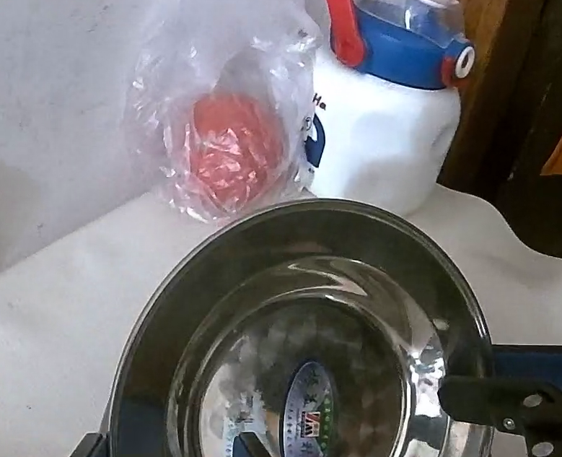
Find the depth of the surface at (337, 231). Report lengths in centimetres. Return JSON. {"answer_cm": 18.4}
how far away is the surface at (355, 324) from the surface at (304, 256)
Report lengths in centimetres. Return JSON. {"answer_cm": 3.3}
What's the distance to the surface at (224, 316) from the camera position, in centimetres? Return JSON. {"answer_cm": 17.7}
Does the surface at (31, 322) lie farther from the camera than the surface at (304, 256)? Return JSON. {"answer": true}
